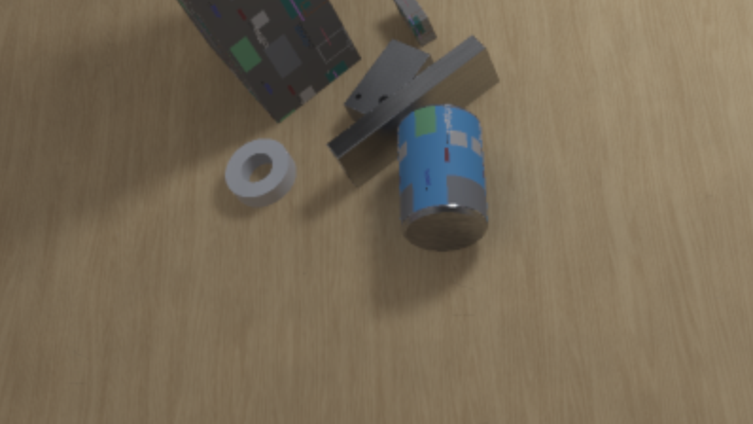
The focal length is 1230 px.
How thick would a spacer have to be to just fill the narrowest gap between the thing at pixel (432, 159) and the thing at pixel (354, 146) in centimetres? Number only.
0.8
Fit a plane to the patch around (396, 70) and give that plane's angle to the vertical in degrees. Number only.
90
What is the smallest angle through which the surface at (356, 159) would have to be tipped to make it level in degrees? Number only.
90
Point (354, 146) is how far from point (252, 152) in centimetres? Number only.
12.5
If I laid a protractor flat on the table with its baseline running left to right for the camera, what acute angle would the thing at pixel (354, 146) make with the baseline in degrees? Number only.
33
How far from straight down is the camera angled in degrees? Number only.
35
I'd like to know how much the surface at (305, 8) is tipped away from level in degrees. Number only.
90
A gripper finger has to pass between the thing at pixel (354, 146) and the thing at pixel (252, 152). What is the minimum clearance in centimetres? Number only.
5.1
